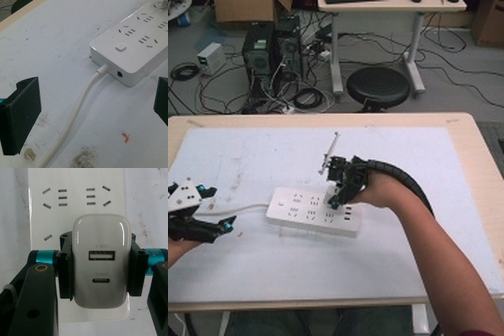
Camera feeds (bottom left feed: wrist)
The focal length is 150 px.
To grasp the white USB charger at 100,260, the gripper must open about 3 cm.
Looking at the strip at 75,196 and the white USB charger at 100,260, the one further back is the strip.
